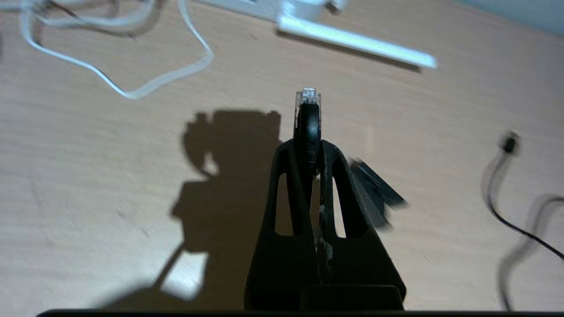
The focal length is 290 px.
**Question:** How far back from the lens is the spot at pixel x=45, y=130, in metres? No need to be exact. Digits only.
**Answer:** 0.22

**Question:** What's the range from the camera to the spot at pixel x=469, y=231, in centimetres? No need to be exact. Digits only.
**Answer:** 29

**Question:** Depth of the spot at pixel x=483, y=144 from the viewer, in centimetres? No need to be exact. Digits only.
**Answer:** 33

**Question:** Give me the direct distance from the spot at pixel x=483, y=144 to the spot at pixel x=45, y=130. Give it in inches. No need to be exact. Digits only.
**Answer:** 17

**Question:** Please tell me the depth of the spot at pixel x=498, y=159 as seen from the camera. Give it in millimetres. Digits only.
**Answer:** 328

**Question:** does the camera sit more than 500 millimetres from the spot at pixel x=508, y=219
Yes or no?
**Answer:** No

